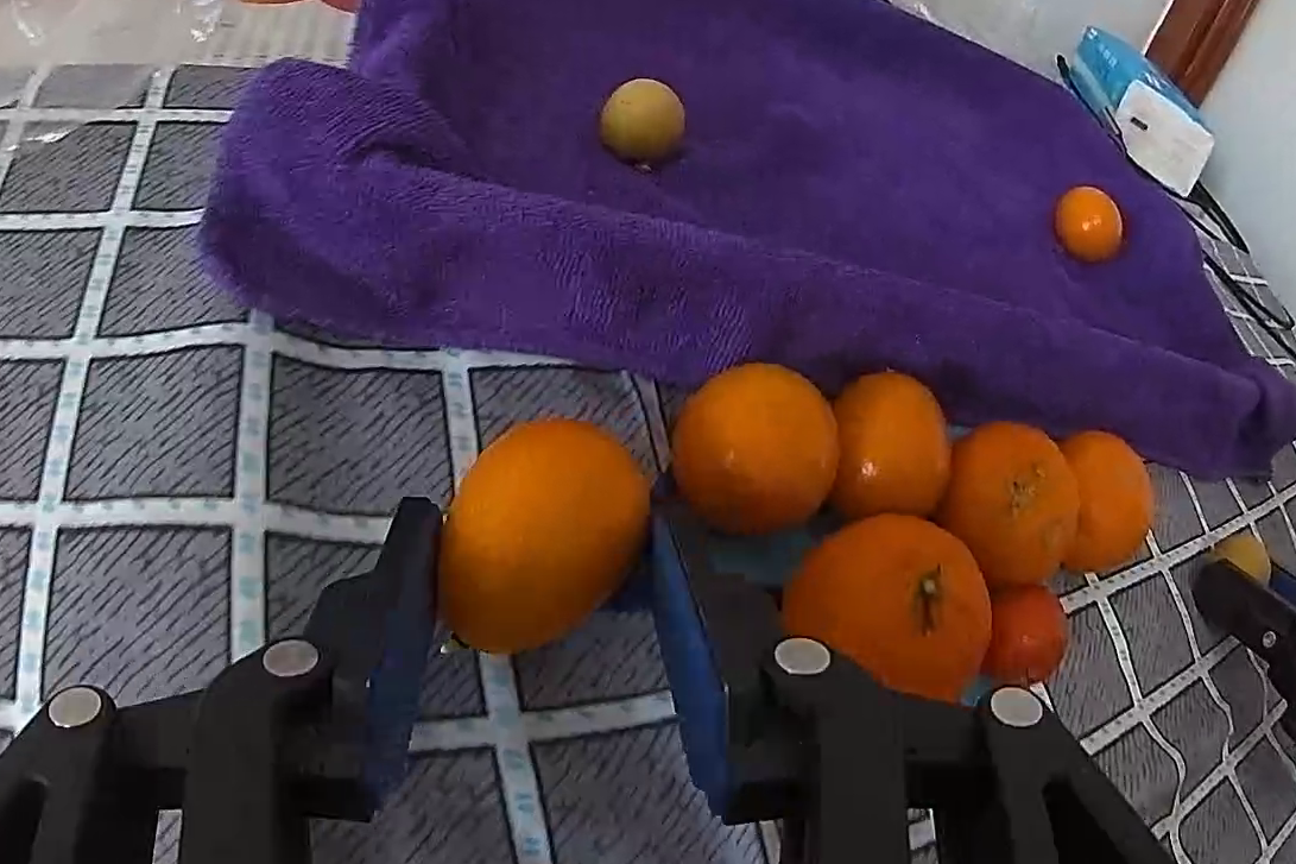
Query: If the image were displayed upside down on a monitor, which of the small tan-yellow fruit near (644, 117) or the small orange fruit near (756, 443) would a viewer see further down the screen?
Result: the small tan-yellow fruit
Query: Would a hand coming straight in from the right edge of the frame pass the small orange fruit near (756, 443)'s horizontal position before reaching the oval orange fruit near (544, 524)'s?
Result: yes
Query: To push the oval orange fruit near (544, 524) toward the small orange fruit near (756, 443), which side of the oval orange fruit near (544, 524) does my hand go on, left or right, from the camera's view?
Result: left
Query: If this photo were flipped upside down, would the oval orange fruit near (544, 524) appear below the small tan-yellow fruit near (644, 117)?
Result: no
